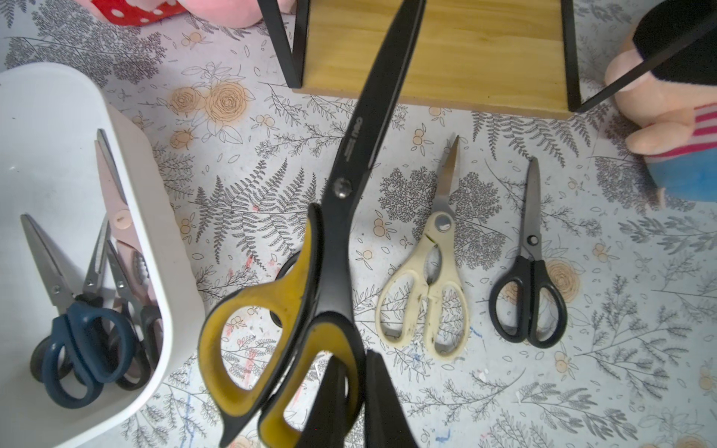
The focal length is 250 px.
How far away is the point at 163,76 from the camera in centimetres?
25.5

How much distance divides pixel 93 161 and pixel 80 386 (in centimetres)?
18.6

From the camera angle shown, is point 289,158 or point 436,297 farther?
point 289,158

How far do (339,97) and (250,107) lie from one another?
90 mm

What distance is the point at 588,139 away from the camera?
265 millimetres

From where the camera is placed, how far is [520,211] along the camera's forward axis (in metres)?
0.251

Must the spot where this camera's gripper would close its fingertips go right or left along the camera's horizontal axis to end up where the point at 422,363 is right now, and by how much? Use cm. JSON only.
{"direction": "right", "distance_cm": 6.0}

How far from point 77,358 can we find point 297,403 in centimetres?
17.3

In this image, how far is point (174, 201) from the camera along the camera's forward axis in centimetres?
23.7

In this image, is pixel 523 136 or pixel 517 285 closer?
pixel 517 285

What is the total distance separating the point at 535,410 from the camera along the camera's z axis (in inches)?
8.83

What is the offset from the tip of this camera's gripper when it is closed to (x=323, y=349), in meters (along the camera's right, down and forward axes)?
(-0.012, -0.009, -0.005)

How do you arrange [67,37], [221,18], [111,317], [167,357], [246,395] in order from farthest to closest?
[67,37] > [221,18] > [111,317] > [167,357] > [246,395]

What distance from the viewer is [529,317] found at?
227 millimetres

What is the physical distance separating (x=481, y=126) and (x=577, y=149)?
0.337ft

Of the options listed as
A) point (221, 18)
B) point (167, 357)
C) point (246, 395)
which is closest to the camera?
point (246, 395)

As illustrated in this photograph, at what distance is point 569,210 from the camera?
0.253 m

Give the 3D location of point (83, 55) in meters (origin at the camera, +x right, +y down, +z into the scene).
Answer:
(-0.278, -0.160, 0.256)

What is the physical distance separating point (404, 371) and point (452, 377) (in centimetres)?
4.3

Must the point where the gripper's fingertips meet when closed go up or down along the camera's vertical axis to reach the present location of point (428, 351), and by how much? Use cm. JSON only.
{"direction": "down", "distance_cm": 5.5}

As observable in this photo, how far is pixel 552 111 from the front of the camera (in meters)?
0.259

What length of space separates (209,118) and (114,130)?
0.084 meters

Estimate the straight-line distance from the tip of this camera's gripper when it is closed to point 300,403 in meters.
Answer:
0.162

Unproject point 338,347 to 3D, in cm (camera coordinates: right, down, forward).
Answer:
(-0.6, 4.1, 8.9)

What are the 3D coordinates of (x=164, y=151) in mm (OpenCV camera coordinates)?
(-186, -66, 244)

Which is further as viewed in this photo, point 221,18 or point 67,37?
point 67,37

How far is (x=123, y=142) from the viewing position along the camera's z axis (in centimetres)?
18.6
